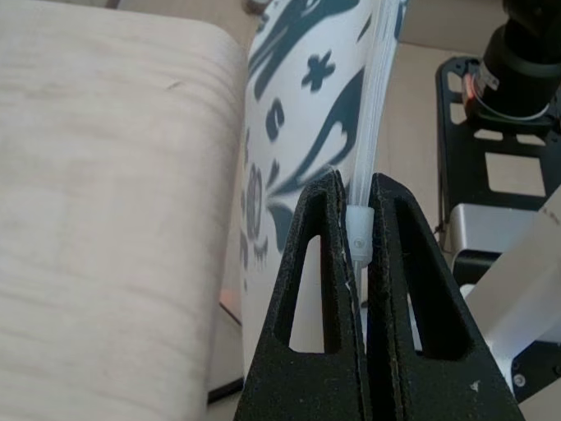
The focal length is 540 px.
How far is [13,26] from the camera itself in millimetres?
370

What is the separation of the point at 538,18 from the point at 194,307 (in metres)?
0.41

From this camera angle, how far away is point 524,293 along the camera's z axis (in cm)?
33.7

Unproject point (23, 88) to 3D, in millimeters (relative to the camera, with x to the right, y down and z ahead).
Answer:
(-161, -77, 342)

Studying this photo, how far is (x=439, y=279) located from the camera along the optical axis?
9.7 centimetres

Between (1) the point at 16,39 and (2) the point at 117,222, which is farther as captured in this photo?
(1) the point at 16,39

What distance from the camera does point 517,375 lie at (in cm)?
43.8

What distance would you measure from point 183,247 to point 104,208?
0.05 m

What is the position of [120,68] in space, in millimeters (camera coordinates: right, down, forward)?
(-106, -95, 360)

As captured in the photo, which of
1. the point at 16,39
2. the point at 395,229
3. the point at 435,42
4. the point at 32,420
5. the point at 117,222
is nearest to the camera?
the point at 395,229

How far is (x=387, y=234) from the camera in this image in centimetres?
10.5

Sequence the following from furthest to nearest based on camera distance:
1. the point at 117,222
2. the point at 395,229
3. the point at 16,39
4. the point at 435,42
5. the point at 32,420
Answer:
the point at 435,42
the point at 16,39
the point at 117,222
the point at 32,420
the point at 395,229

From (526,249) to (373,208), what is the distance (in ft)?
0.86

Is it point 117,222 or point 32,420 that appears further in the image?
point 117,222

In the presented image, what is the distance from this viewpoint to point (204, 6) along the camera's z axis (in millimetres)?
1516

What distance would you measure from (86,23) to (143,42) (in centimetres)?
4.3

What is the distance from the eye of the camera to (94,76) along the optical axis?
1.157 ft

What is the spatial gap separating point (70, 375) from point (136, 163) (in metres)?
0.12

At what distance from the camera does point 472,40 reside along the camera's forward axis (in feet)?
4.81

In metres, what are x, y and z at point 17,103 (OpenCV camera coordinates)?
(-0.162, -0.066, 0.335)

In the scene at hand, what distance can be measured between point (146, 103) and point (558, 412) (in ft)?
0.99

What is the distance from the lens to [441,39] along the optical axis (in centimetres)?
148.0

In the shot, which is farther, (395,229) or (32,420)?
(32,420)
